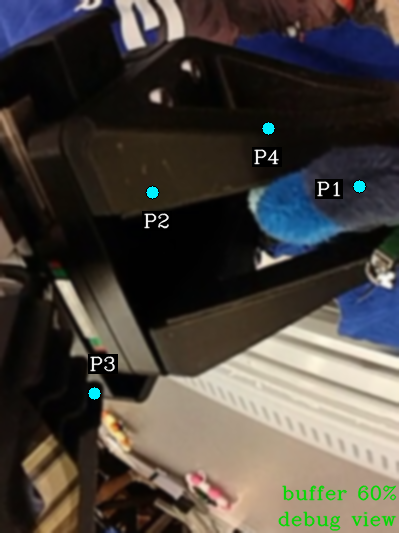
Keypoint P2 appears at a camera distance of 100 mm.
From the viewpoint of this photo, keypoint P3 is 92 mm away.
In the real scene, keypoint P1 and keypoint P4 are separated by 26 mm, point to point.
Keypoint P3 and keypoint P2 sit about 39 mm from each other.
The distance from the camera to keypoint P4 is 95 mm.
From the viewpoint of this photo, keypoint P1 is 76 mm away.
